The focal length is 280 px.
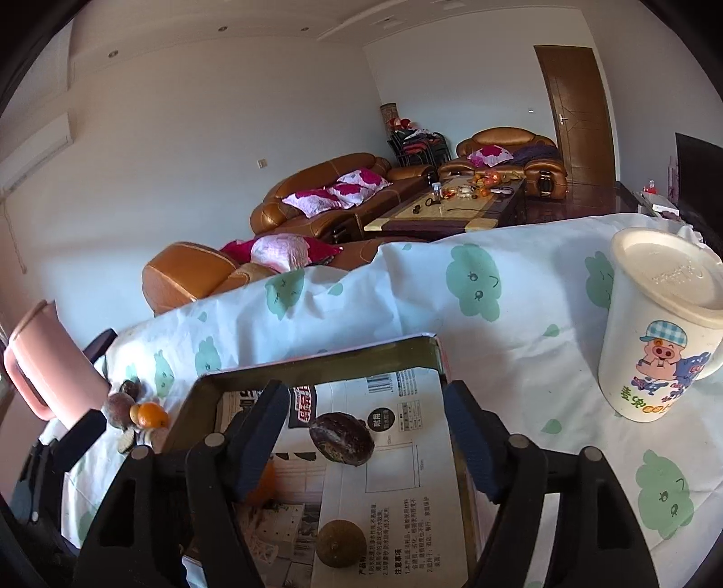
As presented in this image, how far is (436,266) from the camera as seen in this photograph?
22.0 centimetres

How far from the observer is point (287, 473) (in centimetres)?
16.3

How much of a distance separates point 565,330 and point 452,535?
0.550 feet

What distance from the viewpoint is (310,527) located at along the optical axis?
12.6cm

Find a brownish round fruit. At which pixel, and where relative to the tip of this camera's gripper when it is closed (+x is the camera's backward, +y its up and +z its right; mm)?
[341, 543], offset (31, -74, -12)

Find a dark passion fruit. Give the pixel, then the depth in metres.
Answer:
(342,438), 0.144 metres

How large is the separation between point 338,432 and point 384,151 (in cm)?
447.0

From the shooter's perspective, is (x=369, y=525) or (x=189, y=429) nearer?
(x=369, y=525)

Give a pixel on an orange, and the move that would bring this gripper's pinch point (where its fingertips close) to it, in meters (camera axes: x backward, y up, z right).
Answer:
(265, 489), offset (-0.015, -0.078, -0.065)

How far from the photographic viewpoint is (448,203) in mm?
1608

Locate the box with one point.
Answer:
(316, 360)

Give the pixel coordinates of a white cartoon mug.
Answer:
(655, 335)

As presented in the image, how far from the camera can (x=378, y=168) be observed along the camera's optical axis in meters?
3.193

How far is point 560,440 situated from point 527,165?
10.687 feet

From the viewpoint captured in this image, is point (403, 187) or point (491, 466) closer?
point (491, 466)

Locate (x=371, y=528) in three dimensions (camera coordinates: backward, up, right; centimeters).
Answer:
(-11.9, -11.9, 0.4)

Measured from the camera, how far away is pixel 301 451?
0.177 metres

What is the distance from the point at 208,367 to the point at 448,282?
25.9cm

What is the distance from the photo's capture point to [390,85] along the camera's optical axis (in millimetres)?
3366

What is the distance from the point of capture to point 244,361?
24.9cm

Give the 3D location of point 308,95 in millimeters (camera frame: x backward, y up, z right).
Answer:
(-2648, 2698, -699)
